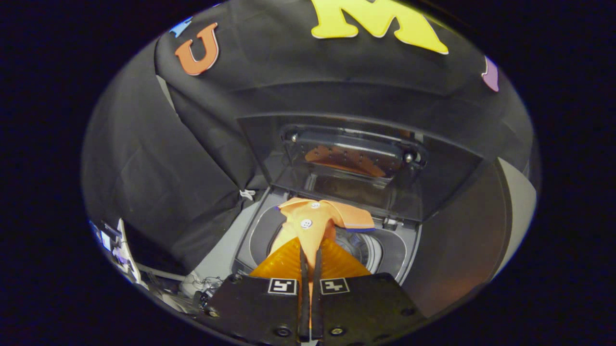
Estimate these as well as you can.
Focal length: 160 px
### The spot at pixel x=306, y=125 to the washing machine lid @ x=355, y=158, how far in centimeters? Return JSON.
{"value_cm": 8.1}

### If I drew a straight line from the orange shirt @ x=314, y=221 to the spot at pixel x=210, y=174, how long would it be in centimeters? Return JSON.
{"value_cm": 96.4}

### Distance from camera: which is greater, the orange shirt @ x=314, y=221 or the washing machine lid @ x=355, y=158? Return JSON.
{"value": "washing machine lid"}

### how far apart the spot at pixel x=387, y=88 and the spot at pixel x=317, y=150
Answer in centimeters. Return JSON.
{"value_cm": 35.3}

